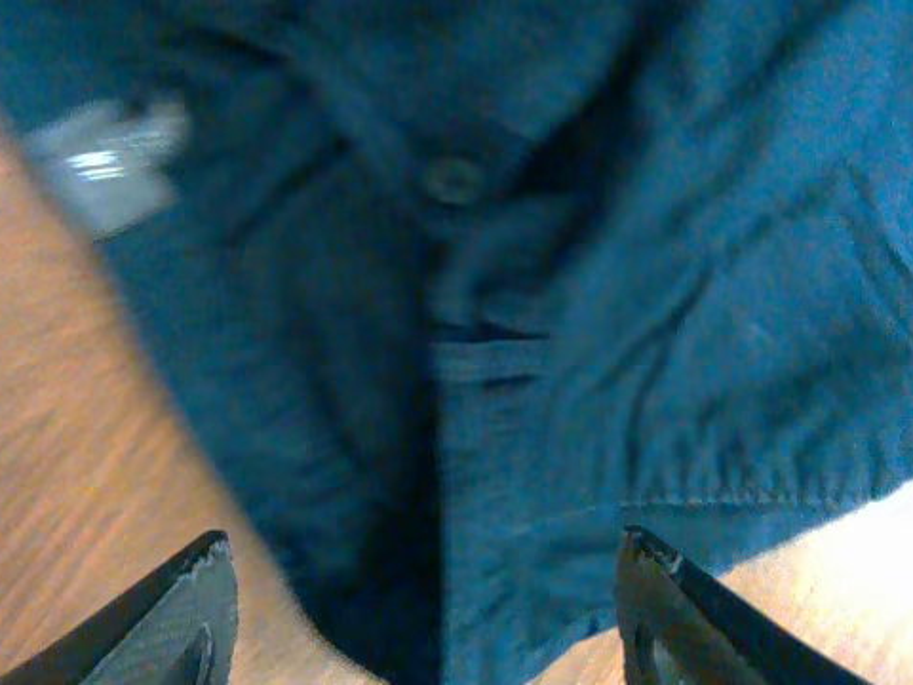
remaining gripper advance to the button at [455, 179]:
6.0 in
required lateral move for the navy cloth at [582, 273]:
Right
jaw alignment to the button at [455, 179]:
0.4 in right, then 1.1 in up
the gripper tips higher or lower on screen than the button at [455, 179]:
Lower
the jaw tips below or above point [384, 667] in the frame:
Above
